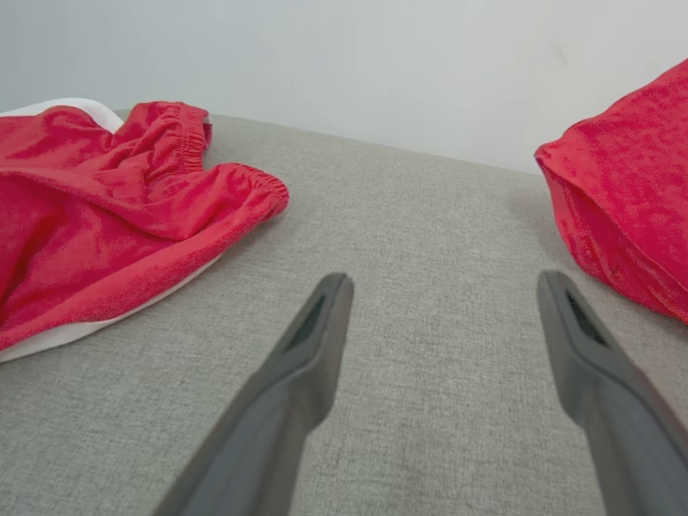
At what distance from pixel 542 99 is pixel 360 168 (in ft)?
1.282

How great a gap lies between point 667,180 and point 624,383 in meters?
0.220

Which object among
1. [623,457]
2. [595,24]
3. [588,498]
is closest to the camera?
[623,457]

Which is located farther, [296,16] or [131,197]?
[296,16]

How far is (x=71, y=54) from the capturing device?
0.774m

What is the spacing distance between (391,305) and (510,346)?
0.065 meters

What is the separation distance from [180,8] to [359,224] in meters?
0.558

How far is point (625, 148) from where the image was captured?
0.240 m

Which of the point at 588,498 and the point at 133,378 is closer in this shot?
the point at 588,498

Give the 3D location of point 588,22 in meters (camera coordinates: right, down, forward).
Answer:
(0.321, -0.314, 0.547)

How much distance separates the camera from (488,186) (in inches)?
14.62

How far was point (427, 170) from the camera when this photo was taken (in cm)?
39.2

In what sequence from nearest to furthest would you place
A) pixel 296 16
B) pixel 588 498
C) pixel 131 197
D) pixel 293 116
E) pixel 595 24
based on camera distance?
1. pixel 588 498
2. pixel 131 197
3. pixel 595 24
4. pixel 296 16
5. pixel 293 116

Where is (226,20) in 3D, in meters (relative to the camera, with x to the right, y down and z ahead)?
(-0.167, -0.341, 0.675)

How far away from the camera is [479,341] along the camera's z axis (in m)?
0.232

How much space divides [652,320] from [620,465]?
0.232m

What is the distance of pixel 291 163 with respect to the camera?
1.268 ft

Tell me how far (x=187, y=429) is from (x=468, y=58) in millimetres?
588

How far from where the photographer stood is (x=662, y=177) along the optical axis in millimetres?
229

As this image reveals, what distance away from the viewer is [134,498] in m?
0.184

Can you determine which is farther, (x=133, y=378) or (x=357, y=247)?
(x=357, y=247)

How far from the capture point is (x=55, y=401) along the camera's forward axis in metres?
0.211

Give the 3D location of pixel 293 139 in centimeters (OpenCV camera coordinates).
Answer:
(-4.5, -11.0, 43.7)
